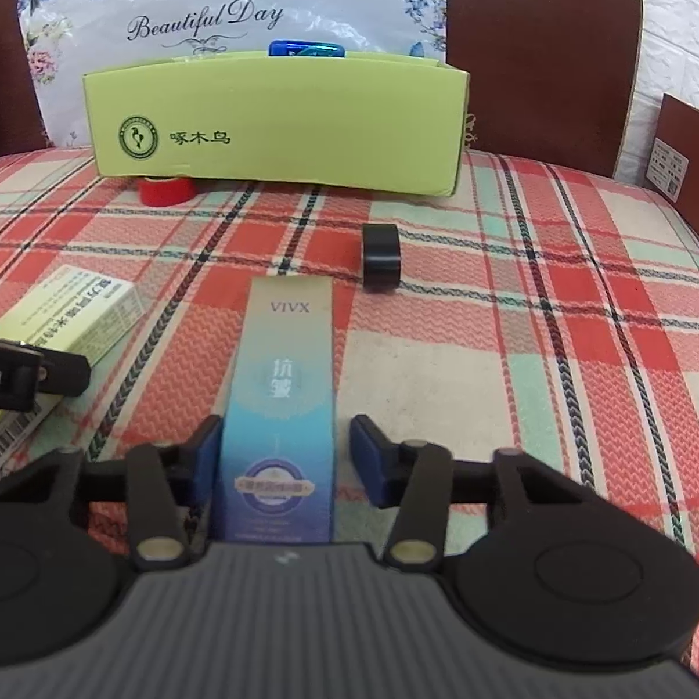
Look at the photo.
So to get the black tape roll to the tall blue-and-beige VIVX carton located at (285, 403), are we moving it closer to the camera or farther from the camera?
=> closer
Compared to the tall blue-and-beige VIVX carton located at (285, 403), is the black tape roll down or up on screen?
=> up
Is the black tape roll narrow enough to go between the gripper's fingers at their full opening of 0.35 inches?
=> No
